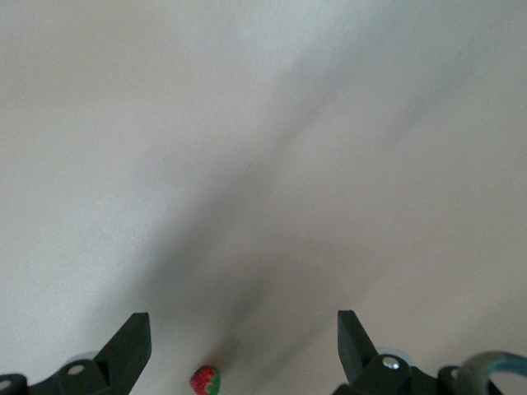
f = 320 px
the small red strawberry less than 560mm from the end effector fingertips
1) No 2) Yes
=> 2) Yes
